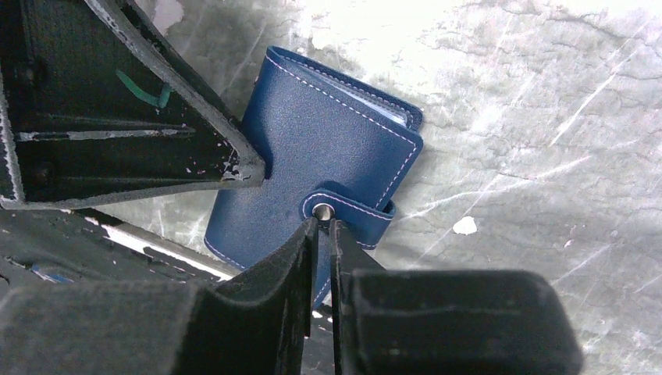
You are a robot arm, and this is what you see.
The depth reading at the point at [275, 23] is 15.2 cm.
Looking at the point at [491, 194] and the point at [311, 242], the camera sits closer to the point at [311, 242].
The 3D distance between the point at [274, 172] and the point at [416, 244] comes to 7.7 cm.
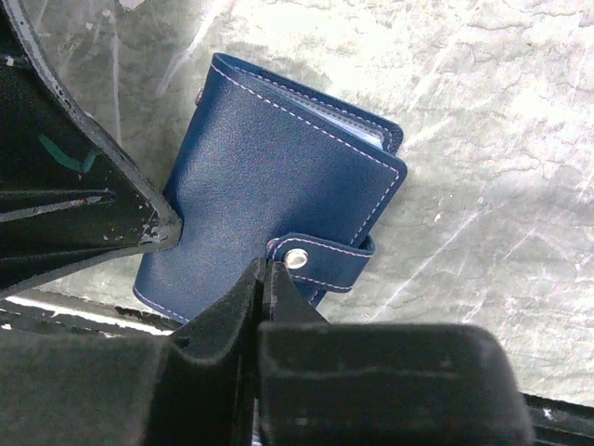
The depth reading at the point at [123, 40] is 14.3 cm.
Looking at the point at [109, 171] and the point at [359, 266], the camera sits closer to the point at [109, 171].
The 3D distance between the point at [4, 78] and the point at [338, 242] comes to 11.1 cm.
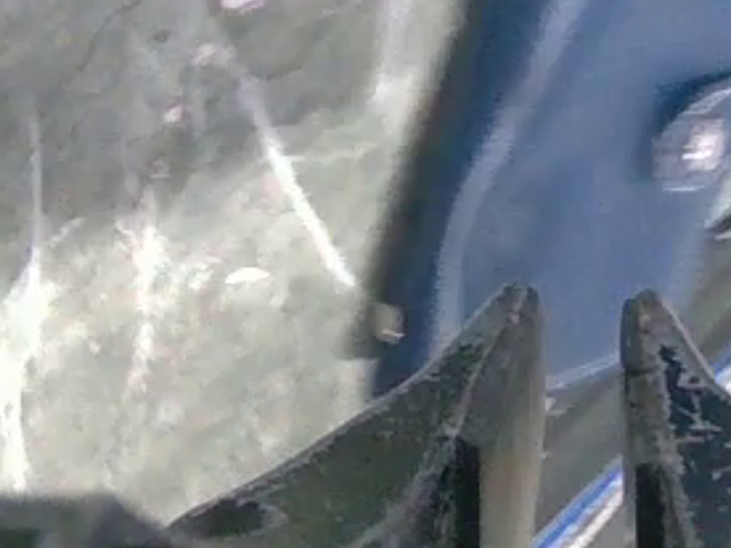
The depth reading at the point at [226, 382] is 18.1 cm.
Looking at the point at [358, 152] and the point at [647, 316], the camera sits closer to the point at [647, 316].
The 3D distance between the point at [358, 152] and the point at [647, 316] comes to 5.8 cm.
